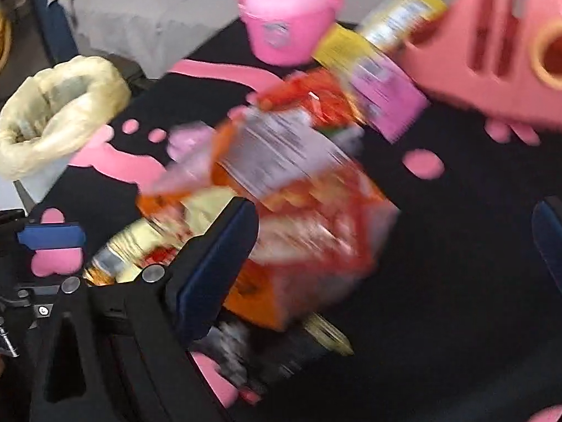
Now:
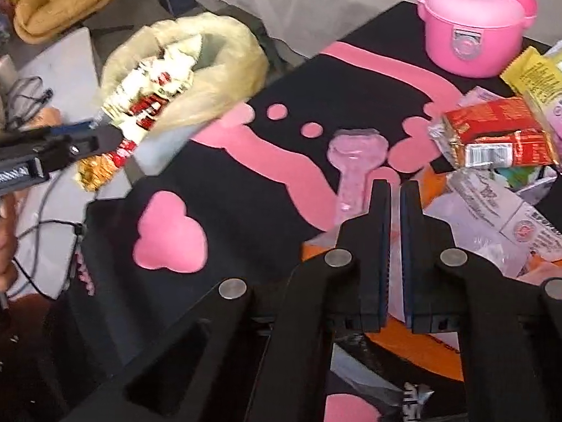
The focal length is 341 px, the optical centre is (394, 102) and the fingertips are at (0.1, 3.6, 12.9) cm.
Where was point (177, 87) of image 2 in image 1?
[53, 122]
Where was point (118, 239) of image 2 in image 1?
[19, 258]
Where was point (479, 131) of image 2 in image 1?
[276, 103]
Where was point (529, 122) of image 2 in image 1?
[329, 87]
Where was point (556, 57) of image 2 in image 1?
[365, 30]
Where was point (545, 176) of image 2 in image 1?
[350, 132]
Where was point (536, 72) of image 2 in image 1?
[340, 44]
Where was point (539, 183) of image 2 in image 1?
[343, 139]
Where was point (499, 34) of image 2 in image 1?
[307, 20]
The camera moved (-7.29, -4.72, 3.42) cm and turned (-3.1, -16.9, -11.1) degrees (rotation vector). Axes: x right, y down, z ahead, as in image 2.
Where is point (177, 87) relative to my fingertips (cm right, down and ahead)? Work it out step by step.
Match in image 1: (53, 122)
Lens distortion: too large to triangulate
Depth by eye ≈ 20.7 cm
Right of the camera ≈ -15.5 cm
Down from the camera ≈ -1.1 cm
From the fingertips = (right, down, depth) - fingertips = (-15.5, -1.1, 20.7) - (0.1, 3.6, 12.9) = (-15.6, -4.7, 7.8) cm
Would the fingertips close on that exact spot? no
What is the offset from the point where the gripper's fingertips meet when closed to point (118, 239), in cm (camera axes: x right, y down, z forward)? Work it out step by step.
Match in image 1: (19, 258)
Lens distortion: too large to triangulate
Depth by eye ≈ 20.0 cm
Right of the camera ≈ -23.6 cm
Down from the camera ≈ 11.6 cm
From the fingertips = (right, down, depth) - fingertips = (-23.6, 11.6, 20.0) - (0.1, 3.6, 12.9) = (-23.7, 8.0, 7.1) cm
Would the fingertips close on that exact spot? no
